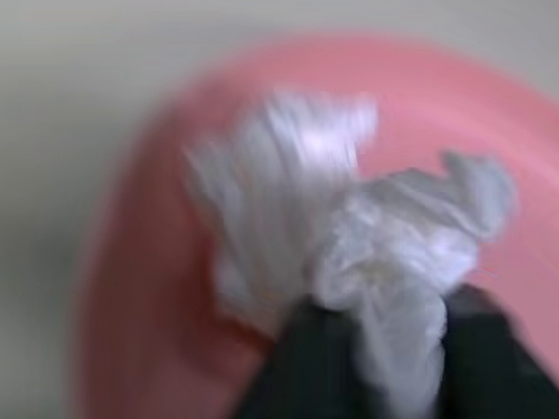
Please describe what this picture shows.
The blurry picture shows crumpled white material, resembling tissue or thin plastic, in front of a rounded pink dish or container on a pale surface, with dark gripper fingers at the bottom edge.
I'm trying to tell which is farther from the camera, the surface at column 471, row 139 or the white crumpled wad seen at column 350, row 227.
surface at column 471, row 139
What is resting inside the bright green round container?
The round container is pink rather than green, and crumpled white material is in or just above it.
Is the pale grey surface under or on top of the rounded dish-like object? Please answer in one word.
Under
